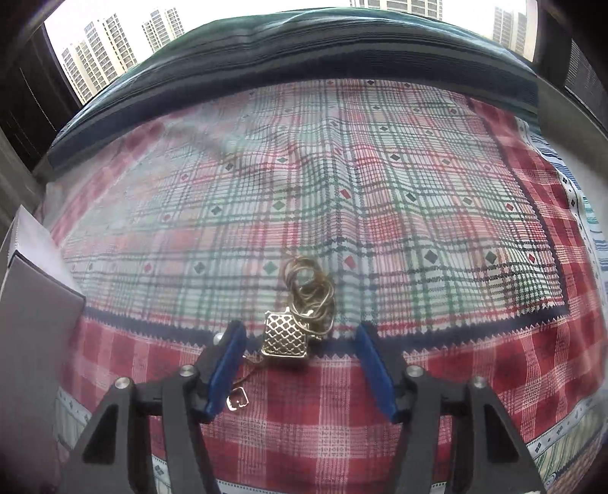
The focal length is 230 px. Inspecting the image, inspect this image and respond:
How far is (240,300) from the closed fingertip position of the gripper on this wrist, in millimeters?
41

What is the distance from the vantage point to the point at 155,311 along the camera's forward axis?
145mm

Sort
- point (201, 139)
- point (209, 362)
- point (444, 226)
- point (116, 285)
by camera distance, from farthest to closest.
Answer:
point (201, 139) > point (116, 285) > point (444, 226) > point (209, 362)

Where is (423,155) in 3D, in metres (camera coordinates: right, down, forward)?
(0.114, -0.098, 0.177)

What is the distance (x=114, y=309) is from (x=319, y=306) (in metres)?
0.17

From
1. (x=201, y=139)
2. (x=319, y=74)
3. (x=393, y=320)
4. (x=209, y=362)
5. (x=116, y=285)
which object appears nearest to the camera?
(x=209, y=362)

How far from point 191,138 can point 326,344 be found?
27.4cm

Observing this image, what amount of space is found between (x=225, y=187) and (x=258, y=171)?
0.102 feet

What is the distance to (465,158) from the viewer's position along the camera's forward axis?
17.3 cm

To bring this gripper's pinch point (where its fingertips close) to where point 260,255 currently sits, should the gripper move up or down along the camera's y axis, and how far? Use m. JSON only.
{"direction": "up", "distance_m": 0.041}

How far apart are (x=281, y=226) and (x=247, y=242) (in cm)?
2.6

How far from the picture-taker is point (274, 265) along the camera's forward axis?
0.15 metres

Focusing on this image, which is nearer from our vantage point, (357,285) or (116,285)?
(357,285)

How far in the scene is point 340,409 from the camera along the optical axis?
10.0cm

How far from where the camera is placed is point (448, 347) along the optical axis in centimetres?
10.4

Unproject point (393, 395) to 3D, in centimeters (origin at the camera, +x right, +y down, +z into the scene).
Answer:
(3.1, 4.5, 6.4)

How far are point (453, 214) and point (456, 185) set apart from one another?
3.9 centimetres

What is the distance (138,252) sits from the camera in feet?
0.57

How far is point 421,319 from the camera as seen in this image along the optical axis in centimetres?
11.5

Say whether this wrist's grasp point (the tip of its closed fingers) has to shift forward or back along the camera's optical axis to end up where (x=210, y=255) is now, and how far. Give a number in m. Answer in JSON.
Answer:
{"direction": "forward", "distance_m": 0.030}

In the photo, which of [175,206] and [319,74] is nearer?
[175,206]

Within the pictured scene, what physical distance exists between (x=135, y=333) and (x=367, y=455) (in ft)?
0.57

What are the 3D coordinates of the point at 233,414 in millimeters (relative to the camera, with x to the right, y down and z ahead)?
(-37, 86, 108)

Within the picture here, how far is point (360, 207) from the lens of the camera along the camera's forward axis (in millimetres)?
155

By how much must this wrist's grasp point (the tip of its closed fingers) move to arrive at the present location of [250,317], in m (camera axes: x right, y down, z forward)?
(-0.030, -0.004, 0.004)

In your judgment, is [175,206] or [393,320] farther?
[175,206]

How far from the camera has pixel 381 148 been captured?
0.610ft
